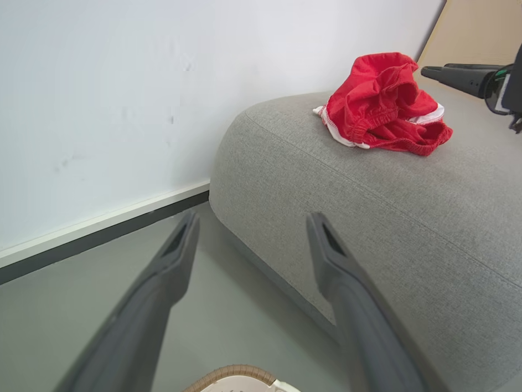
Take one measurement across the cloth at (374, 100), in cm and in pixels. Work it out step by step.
Physical size: about 16.0 cm
Edge pixels: (351, 69), (413, 152)
Apparent size = sqrt((413 - 351)^2 + (152 - 69)^2) = 104 px
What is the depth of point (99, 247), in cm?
55.5
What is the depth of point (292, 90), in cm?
72.9
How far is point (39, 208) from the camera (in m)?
0.434
